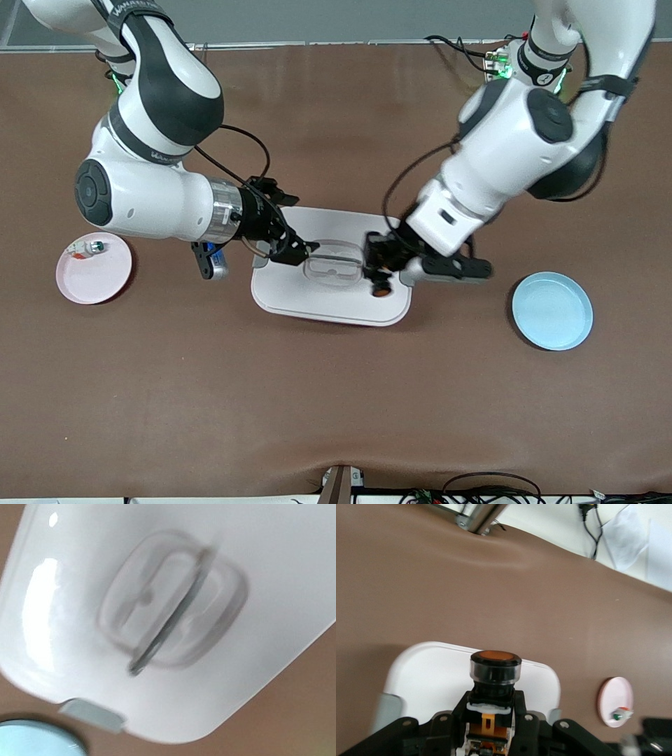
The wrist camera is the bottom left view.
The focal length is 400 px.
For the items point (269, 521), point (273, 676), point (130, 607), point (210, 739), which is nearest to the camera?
point (269, 521)

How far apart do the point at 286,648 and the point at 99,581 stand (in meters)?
0.166

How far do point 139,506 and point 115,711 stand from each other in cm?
21.5

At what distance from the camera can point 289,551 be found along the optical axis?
0.917ft

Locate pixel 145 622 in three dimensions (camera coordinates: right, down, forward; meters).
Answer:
(-0.017, -0.006, 0.334)

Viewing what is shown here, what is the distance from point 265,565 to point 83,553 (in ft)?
0.433

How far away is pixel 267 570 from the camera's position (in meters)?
0.292

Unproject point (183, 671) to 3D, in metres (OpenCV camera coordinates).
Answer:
(0.015, 0.038, 0.365)

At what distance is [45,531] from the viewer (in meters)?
0.293

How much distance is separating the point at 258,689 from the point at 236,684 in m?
0.022

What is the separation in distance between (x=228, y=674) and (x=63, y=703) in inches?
6.68

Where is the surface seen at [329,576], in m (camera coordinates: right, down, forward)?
(0.120, -0.040, 0.287)

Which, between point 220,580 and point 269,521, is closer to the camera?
point 269,521

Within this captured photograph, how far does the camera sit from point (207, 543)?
28.4 centimetres

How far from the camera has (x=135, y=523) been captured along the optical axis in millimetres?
281

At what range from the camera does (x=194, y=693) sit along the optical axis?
38.2cm

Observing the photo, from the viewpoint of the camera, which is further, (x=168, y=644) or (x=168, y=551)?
(x=168, y=644)

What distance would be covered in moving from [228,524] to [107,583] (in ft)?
0.338

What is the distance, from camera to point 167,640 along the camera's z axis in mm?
344

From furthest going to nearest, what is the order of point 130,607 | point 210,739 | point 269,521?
point 210,739
point 130,607
point 269,521

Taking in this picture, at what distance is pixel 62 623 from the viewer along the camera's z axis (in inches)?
13.51

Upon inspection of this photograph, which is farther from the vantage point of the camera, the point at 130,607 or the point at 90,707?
the point at 90,707

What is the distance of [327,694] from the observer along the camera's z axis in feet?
1.900
